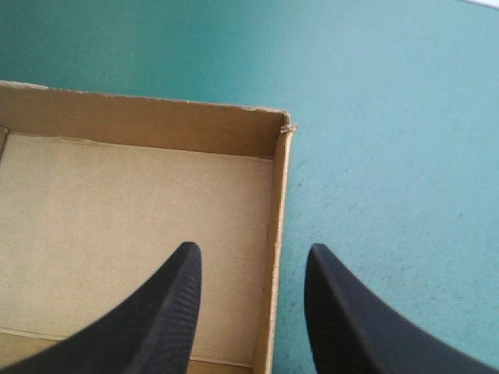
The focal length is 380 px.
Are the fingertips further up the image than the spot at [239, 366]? Yes.
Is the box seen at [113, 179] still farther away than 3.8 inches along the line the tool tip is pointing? Yes.
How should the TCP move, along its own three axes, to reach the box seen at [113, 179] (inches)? Left by 5.2 inches, down by 2.6 inches, forward by 9.4 inches.
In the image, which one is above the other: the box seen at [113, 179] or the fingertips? The box seen at [113, 179].
